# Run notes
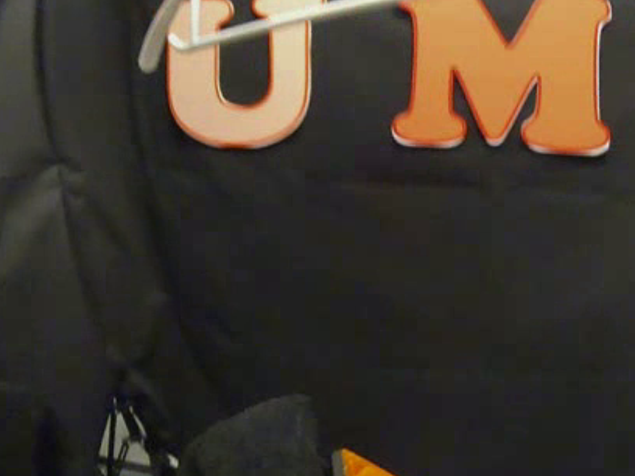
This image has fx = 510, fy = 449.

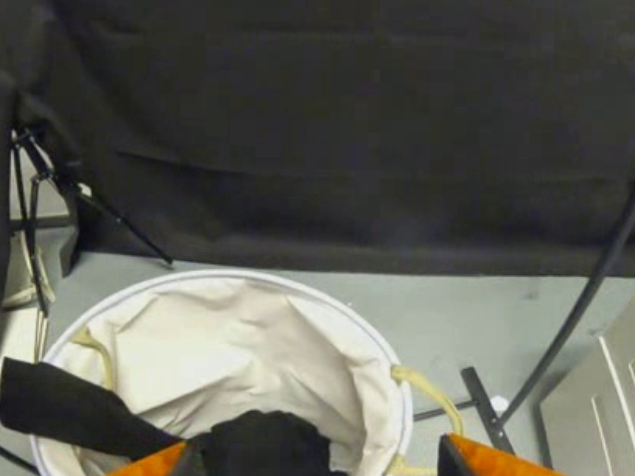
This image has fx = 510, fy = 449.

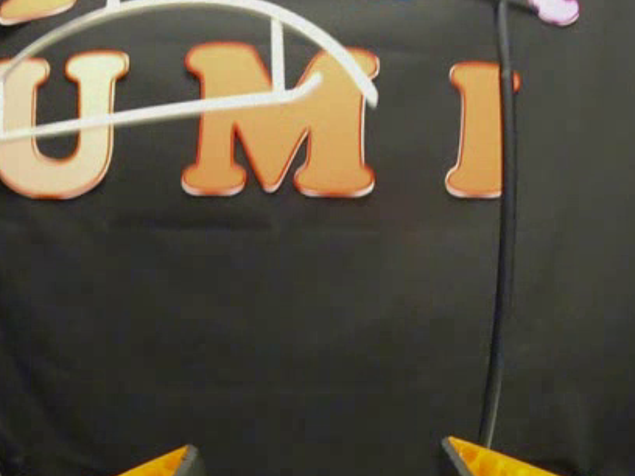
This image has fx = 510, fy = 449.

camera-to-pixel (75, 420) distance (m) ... 0.984
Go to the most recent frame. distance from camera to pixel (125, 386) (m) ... 0.982
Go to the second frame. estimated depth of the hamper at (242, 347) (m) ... 0.678
